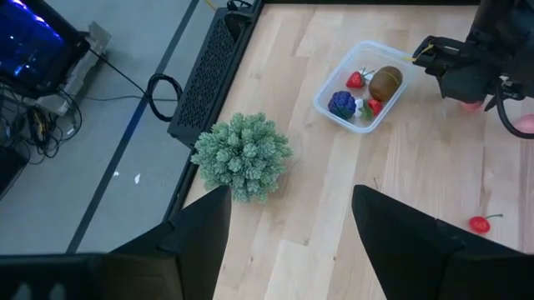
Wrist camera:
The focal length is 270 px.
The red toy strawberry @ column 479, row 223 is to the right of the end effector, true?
yes

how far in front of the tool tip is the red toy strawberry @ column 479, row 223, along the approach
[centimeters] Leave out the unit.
22.9

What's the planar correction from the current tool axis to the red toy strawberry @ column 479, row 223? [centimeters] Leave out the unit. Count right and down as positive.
[29.0, 17.1]

